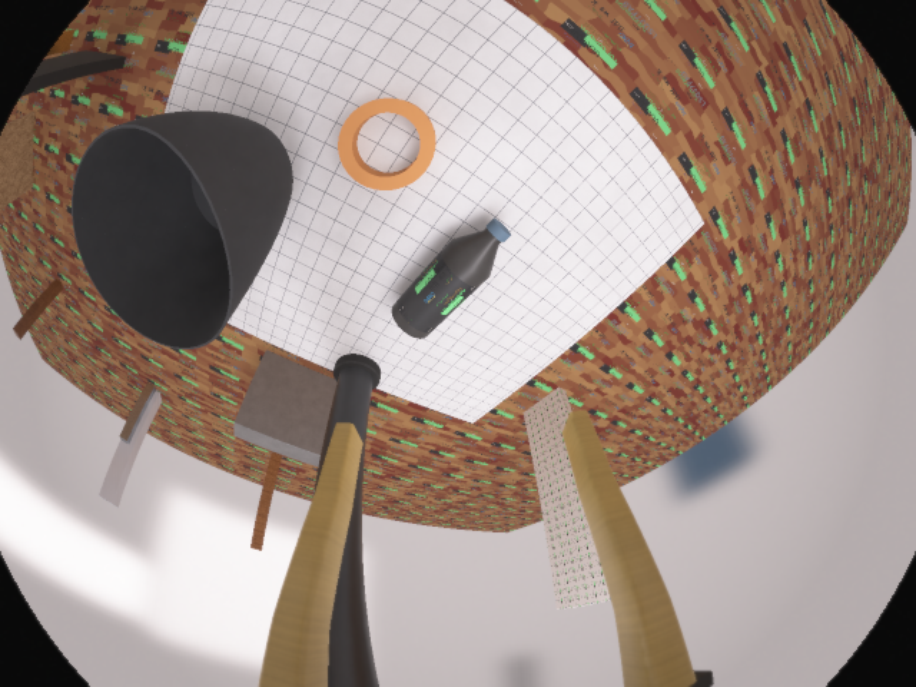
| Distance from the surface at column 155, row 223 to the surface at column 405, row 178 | 34.1cm |
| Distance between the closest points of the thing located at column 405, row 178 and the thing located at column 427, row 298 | 8.6cm |
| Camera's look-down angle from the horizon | 46° |
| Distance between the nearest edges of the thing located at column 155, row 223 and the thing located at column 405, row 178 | 6.3cm |
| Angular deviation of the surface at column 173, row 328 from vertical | 1° |
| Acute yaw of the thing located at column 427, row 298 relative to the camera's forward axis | 44° |
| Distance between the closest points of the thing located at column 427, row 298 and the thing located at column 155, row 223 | 18.4cm |
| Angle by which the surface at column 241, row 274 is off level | 89° |
